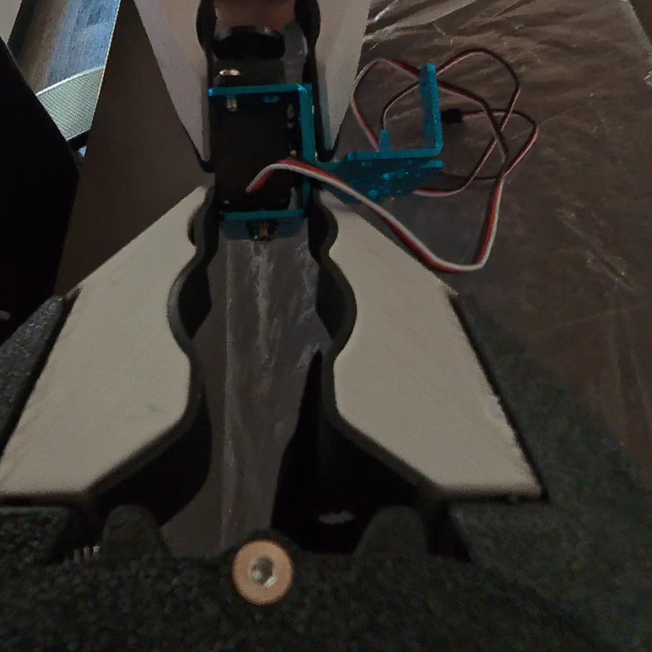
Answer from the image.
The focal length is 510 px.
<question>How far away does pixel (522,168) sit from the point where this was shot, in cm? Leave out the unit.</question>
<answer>19.5</answer>
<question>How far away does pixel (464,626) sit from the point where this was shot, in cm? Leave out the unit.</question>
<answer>5.5</answer>
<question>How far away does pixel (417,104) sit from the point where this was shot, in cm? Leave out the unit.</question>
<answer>21.5</answer>
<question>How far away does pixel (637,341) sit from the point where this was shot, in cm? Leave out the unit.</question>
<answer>17.1</answer>
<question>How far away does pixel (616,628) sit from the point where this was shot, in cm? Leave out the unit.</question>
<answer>6.0</answer>
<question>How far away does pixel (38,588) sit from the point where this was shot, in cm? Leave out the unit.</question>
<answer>5.2</answer>
